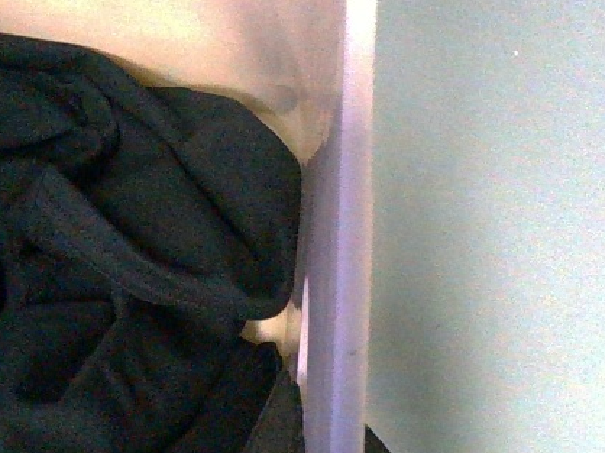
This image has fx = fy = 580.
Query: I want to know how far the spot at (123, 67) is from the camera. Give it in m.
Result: 0.203 m.
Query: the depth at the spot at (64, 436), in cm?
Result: 16.4 cm.
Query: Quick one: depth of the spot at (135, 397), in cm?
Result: 17.5 cm.
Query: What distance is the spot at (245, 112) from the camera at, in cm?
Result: 19.7 cm.
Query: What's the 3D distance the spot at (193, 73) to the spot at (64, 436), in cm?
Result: 12.7 cm.
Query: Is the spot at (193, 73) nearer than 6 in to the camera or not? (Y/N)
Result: N.
